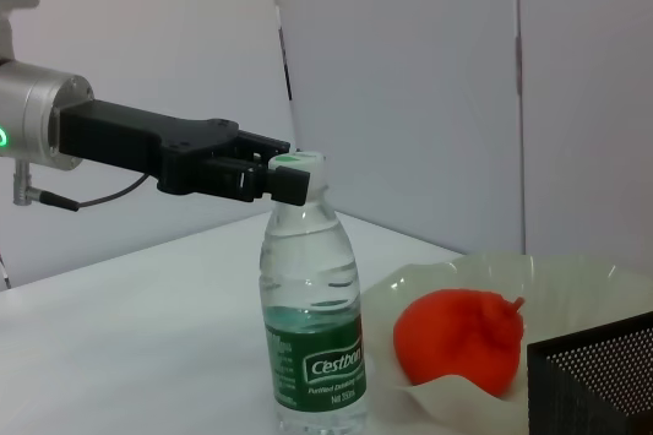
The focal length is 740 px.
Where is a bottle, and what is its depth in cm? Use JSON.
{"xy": [309, 287], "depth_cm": 43.2}
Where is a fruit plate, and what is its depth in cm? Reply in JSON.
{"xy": [573, 293], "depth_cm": 56.8}
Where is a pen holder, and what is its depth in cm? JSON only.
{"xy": [585, 407], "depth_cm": 31.5}
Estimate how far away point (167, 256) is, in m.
0.907
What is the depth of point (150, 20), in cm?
87.2
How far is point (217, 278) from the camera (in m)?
0.816
